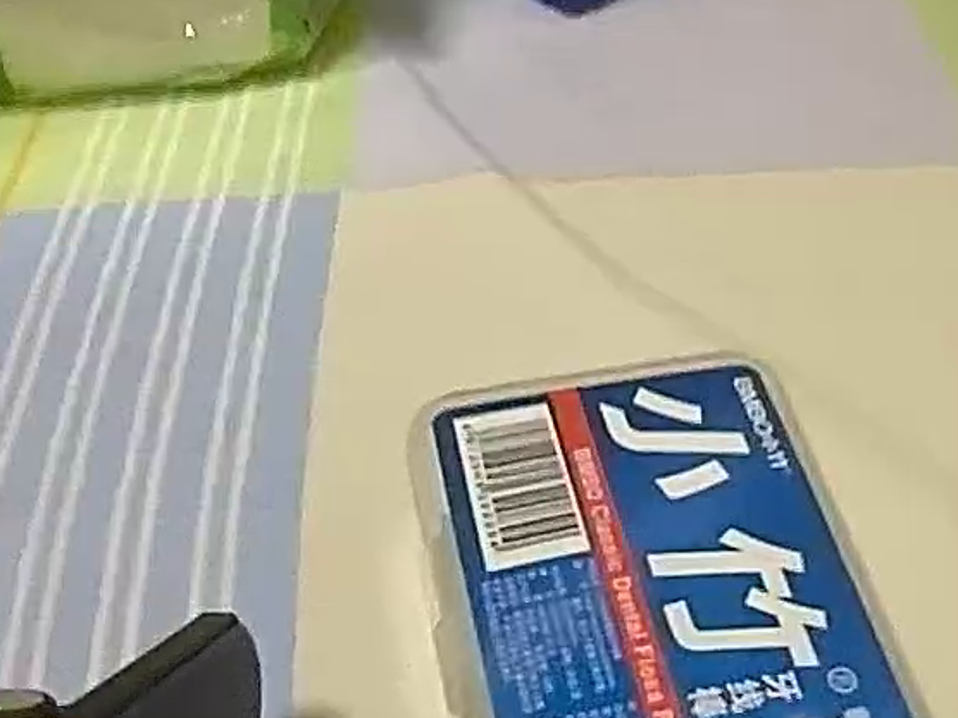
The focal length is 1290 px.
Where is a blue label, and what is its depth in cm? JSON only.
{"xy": [696, 699], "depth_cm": 14.5}
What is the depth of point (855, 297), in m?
0.24
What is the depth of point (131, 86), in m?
0.28
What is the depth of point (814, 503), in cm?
16.8
